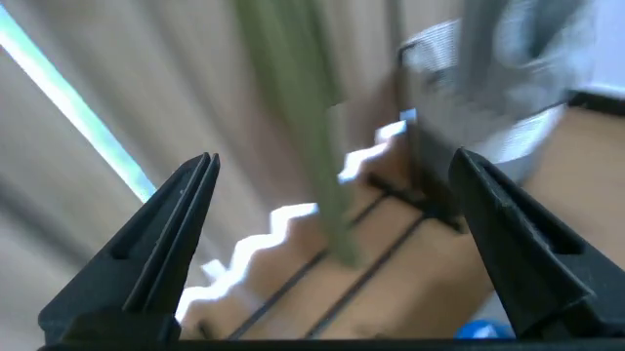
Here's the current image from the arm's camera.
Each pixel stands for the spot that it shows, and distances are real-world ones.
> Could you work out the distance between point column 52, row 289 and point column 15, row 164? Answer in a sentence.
In the real scene, point column 52, row 289 and point column 15, row 164 are separated by 289 mm, point to point.
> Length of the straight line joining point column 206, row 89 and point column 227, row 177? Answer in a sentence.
A straight line from point column 206, row 89 to point column 227, row 177 would be 237 mm long.
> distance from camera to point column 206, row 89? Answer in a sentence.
The picture puts point column 206, row 89 at a depth of 700 mm.
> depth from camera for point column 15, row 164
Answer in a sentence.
The camera is separated from point column 15, row 164 by 541 mm.
